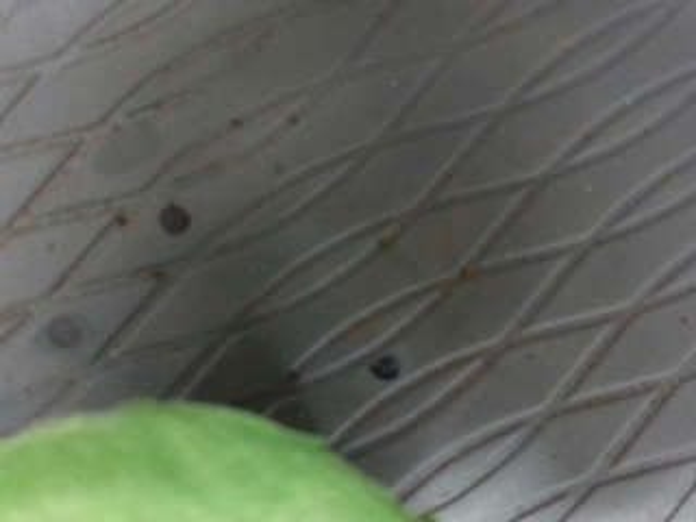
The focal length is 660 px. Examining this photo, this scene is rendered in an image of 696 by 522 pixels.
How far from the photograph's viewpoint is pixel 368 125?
8.4cm

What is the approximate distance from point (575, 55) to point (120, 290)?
0.209ft

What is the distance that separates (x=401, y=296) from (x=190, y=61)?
0.04m

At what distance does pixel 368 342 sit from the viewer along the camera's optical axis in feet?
0.27

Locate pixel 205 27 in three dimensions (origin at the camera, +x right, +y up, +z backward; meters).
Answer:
(-0.019, 0.029, -0.084)

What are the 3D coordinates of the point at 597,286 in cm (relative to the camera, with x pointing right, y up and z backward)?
(3.0, -0.3, -8.3)

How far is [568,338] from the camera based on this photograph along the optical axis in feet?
0.27

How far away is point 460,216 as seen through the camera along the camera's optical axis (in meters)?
0.08

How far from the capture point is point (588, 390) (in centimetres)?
8.3

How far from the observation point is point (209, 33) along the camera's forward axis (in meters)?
0.08

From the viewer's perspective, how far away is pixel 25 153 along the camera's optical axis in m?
0.08

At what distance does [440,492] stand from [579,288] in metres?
0.03

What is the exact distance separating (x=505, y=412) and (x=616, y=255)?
0.078 ft

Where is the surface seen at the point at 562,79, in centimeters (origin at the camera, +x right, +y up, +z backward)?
(2.6, 2.3, -8.4)

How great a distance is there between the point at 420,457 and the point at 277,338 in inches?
0.90

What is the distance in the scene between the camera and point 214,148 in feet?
0.27

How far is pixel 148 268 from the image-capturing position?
82 mm

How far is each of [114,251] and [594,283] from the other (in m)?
0.06
